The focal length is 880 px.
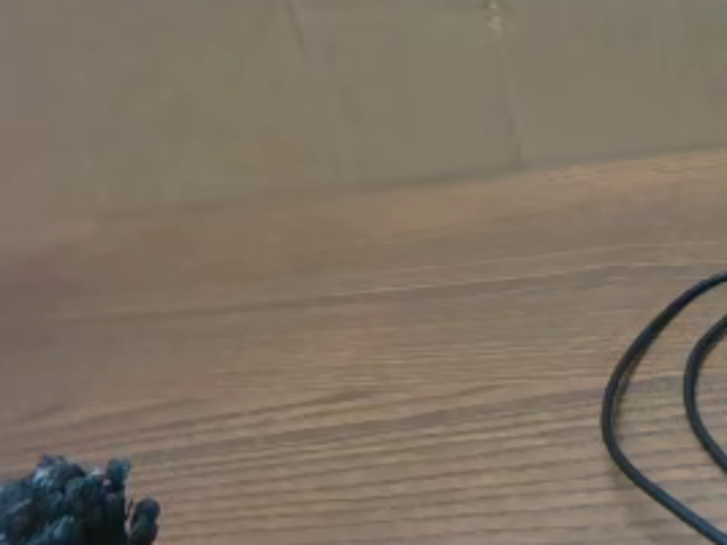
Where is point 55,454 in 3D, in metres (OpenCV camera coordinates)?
(-0.153, 0.092, 0.508)

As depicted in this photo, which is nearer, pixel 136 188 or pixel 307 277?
pixel 307 277

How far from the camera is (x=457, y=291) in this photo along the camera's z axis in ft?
1.722

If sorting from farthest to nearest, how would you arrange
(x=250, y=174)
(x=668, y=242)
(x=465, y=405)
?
(x=250, y=174)
(x=668, y=242)
(x=465, y=405)

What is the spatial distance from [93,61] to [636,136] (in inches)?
17.13

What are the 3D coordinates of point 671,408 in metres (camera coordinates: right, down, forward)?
(0.136, 0.061, 0.378)

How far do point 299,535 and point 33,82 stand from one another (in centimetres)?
53.0

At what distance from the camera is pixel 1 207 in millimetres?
862

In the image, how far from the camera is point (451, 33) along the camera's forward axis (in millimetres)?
623

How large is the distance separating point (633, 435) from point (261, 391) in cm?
20.8

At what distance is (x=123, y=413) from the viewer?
0.522 meters

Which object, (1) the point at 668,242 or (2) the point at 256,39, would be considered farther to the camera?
(2) the point at 256,39

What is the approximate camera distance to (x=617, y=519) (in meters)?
0.336

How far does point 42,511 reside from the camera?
0.294 feet

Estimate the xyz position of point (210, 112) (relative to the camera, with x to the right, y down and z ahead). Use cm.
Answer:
(-11.7, -12.8, 73.3)

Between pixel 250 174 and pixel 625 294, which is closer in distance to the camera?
pixel 625 294

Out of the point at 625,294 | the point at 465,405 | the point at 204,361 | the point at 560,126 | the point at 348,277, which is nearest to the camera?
the point at 465,405

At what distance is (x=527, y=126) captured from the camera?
0.637 metres

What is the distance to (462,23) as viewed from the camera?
0.617 meters

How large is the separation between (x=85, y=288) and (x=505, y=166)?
0.317m

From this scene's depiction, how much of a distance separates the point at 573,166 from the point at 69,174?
1.440ft

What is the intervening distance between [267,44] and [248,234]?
144 millimetres

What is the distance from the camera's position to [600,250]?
0.514 meters
